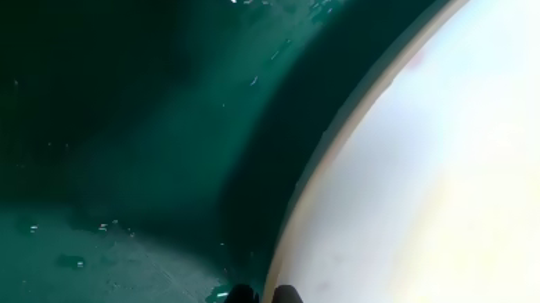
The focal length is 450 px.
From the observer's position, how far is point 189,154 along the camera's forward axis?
0.285 feet

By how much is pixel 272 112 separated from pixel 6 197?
0.053 meters

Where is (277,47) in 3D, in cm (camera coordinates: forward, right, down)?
(8.1, 0.1, -1.9)

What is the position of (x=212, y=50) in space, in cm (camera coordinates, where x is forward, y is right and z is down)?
(7.9, -1.0, -1.8)

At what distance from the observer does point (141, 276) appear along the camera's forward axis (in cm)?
9.7

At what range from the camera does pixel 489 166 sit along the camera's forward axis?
0.098 m

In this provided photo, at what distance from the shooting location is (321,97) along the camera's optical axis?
8.6 cm

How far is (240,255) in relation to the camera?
99 millimetres

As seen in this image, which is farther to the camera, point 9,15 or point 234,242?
point 234,242

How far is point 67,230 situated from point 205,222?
2.8 cm

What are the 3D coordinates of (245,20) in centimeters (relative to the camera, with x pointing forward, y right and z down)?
(7.8, -0.4, -2.3)

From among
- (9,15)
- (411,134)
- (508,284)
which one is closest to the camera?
(9,15)

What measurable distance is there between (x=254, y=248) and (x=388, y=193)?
31 millimetres

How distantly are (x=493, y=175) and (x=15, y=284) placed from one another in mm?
105

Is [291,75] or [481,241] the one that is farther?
[481,241]

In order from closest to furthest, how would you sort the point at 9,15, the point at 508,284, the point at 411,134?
the point at 9,15 < the point at 411,134 < the point at 508,284

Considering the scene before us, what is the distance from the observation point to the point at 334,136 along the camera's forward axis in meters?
0.089

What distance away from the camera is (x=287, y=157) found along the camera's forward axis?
0.298 ft

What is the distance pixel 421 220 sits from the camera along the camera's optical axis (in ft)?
0.332

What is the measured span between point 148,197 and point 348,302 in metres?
0.054

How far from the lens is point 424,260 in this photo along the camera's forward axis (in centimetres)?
10.6

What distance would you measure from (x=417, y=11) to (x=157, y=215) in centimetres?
6.4

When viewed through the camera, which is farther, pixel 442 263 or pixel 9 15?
pixel 442 263
